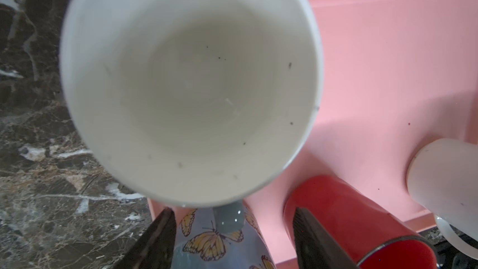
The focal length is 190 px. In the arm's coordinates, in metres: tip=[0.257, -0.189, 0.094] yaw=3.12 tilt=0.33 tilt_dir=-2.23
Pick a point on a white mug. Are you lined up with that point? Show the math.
White mug: pixel (455, 172)
Where the gripper would land: (233, 222)
Offset right in the image: about 0.238 m
Offset up in the image: about -0.022 m (measured parallel to the ground, though from here the point appears above the landing spot)
Image right, in the arm's axes = (cos(yaw), sin(yaw)) = (cos(3.12), sin(3.12)) = (-1.000, 0.022)
Image up, in the arm's axes = (-sin(yaw), cos(yaw)) = (-0.022, -1.000)
Move = offset right * image right + offset up * image up = 0.238 * (-1.000, 0.022) + (-0.022) * (-0.022, -1.000) = (-0.238, 0.027) m
Goal = tip + move = (0.257, -0.189) + (-0.238, 0.027) = (0.019, -0.162) m
Distance to move = sqrt((-0.238)^2 + 0.027^2) = 0.240 m
Lined up (within 0.02 m)? 0.240 >= 0.02, so no
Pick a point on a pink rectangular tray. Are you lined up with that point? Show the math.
Pink rectangular tray: pixel (412, 38)
Where the gripper would land: (233, 222)
Offset right in the image: about 0.203 m
Offset up in the image: about 0.101 m
Image right, in the arm's axes = (cos(yaw), sin(yaw)) = (cos(3.12), sin(3.12)) = (-1.000, 0.022)
Image up, in the arm's axes = (-sin(yaw), cos(yaw)) = (-0.022, -1.000)
Move = offset right * image right + offset up * image up = 0.203 * (-1.000, 0.022) + 0.101 * (-0.022, -1.000) = (-0.205, -0.097) m
Goal = tip + move = (0.257, -0.189) + (-0.205, -0.097) = (0.052, -0.286) m
Distance to move = sqrt((-0.205)^2 + (-0.097)^2) = 0.227 m
Lined up (within 0.02 m)? 0.227 >= 0.02, so no
